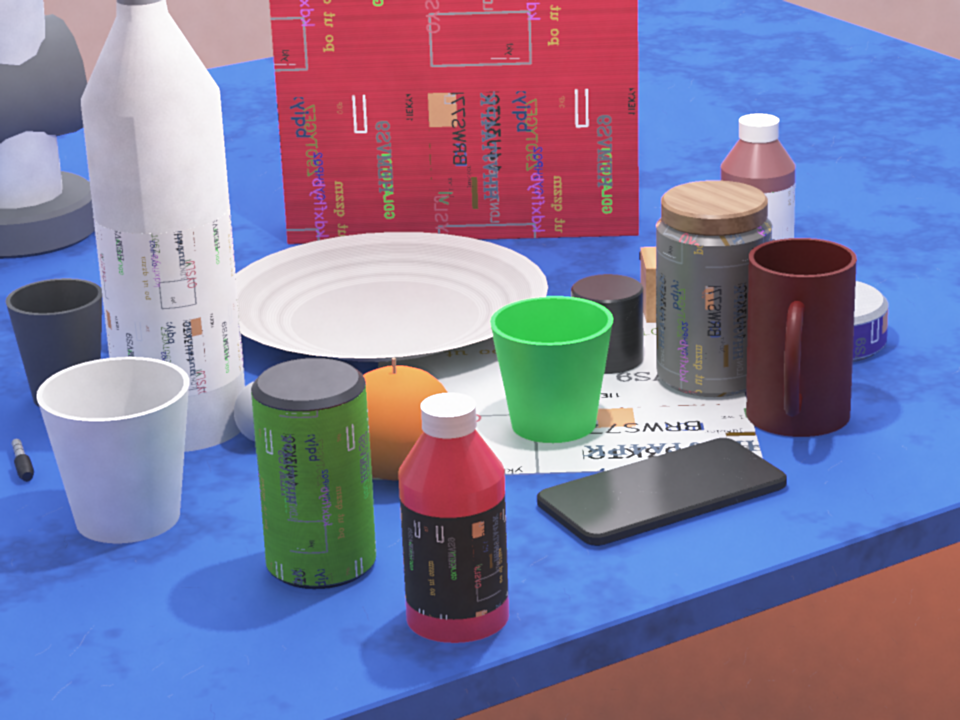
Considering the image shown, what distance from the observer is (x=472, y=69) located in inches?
67.67

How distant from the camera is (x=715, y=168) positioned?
6.298 feet

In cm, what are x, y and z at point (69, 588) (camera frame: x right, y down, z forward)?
(-24.2, 13.5, 127.9)

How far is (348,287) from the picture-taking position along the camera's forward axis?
1679 mm

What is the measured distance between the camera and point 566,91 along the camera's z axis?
1725mm

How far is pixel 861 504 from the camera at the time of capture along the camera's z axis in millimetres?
1340

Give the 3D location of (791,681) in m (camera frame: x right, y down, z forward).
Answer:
(0.351, 0.362, 2.442)

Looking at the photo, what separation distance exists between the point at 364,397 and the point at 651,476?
0.219 meters

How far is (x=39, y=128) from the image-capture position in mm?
1767

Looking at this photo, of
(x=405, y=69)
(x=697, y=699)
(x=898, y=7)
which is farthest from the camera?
(x=898, y=7)

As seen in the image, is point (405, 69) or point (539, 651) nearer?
point (539, 651)

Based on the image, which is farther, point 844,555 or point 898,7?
point 898,7

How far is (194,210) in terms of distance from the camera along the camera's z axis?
1379 millimetres

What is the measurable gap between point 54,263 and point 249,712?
0.702 m

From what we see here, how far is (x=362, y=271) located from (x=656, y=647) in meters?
0.543

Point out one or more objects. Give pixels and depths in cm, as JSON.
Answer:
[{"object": "plug", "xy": [22, 462], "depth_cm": 140.9}]

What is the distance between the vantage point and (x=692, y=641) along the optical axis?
8.288 ft

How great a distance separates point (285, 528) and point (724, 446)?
12.20 inches
